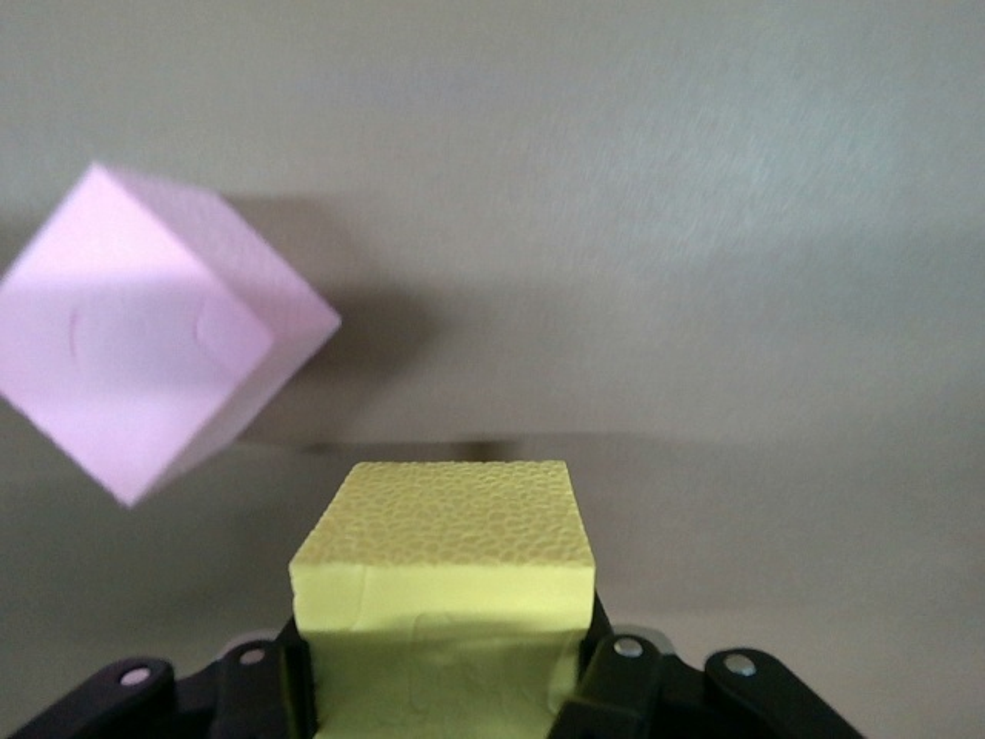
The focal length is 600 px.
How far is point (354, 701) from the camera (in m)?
0.121
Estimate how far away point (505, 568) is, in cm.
11.4
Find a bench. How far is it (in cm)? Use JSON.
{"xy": [693, 233], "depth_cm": 19.4}
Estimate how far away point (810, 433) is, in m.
0.206
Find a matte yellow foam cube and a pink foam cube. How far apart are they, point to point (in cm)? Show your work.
Matte yellow foam cube: at (442, 562), depth: about 11.6 cm
Pink foam cube: at (146, 331), depth: about 14.8 cm
Gap across the image: about 9.0 cm
Depth gap = 14.8 - 11.6 = 3.2 cm
Total distance = sqrt(gap across the image^2 + depth gap^2) = sqrt(9.0^2 + 3.2^2) = 9.6 cm
